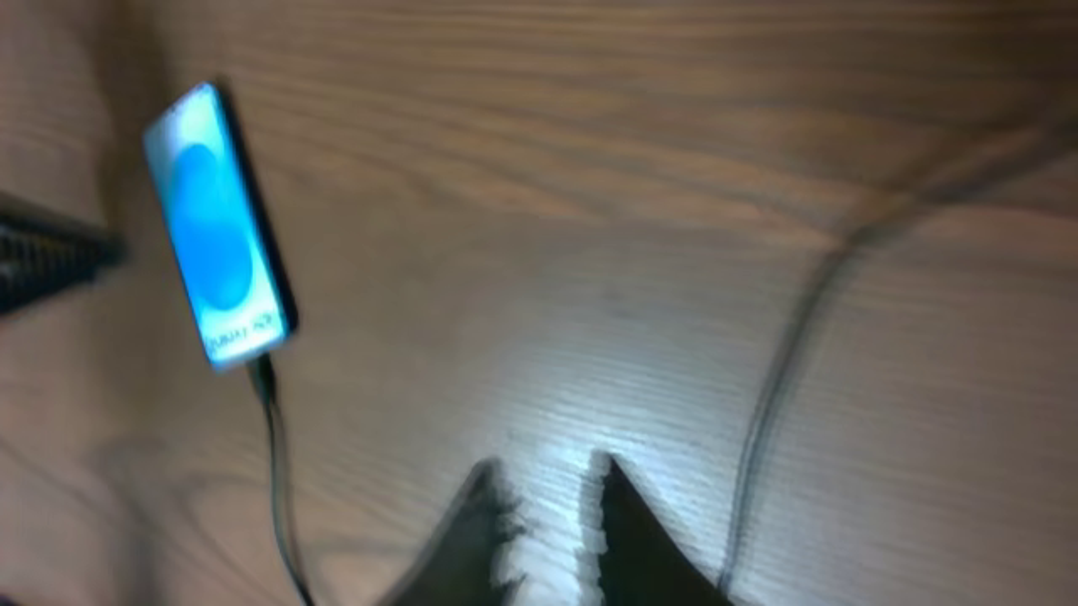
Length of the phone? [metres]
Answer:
0.159
